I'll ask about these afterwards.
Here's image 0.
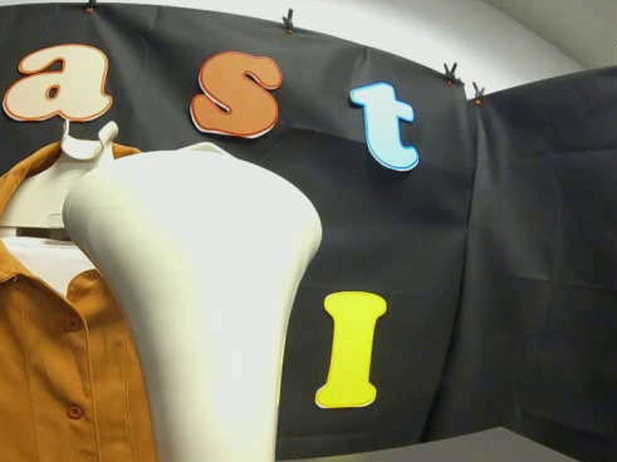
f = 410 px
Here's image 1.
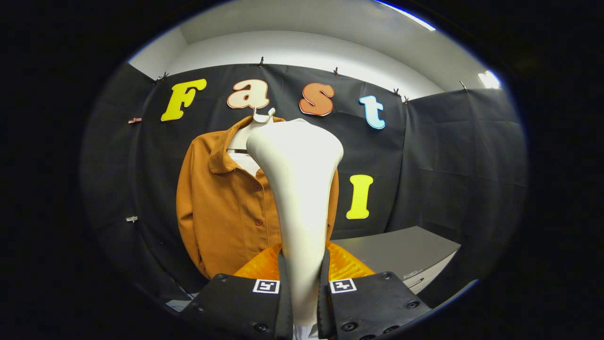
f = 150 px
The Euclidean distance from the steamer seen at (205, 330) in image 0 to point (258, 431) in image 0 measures 3.6 centimeters.
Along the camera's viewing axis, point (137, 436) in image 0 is 31.9 centimeters out.
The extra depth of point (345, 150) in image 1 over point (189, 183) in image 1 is 54.7 centimeters.
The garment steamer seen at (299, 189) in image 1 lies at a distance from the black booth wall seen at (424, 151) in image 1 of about 113.3 centimeters.
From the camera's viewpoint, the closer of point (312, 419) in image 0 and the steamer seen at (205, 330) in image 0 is the steamer seen at (205, 330) in image 0.
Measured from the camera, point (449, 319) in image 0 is 108.7 centimeters away.
